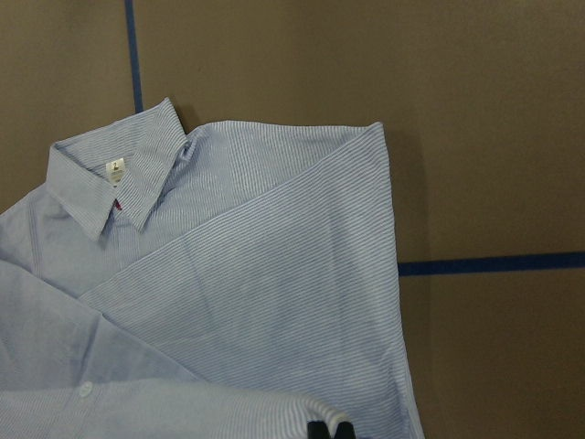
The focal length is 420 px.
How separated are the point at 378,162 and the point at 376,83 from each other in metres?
0.058

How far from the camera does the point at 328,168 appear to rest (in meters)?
0.324

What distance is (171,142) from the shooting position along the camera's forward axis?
0.386 meters

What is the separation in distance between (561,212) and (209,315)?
0.279 meters

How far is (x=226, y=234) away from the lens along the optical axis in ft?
1.189

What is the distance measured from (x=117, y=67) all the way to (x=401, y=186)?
0.303 meters

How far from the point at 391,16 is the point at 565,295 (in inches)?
8.68

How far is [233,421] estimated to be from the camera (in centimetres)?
22.0

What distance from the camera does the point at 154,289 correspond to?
0.398 metres

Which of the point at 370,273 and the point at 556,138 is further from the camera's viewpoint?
the point at 370,273

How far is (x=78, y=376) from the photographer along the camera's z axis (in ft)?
1.465

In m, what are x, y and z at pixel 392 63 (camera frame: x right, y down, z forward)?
(0.071, -0.111, 0.303)

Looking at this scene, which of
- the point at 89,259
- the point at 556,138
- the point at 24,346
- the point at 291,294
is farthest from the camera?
the point at 24,346

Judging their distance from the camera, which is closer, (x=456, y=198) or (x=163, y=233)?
(x=456, y=198)

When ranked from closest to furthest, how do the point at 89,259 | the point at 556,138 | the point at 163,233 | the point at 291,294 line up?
the point at 556,138
the point at 291,294
the point at 163,233
the point at 89,259

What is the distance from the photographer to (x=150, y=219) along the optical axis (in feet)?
1.309

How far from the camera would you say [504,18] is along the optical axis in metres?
0.272

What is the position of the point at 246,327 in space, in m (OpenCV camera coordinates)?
(-0.040, 0.092, 0.355)

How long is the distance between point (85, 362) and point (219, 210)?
0.232 metres

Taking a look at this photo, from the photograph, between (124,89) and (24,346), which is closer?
(124,89)

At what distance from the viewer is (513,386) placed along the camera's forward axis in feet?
0.900

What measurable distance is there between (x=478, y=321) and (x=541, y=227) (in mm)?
73

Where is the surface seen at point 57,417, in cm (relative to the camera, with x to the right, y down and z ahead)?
(-18.0, 15.2, 32.1)
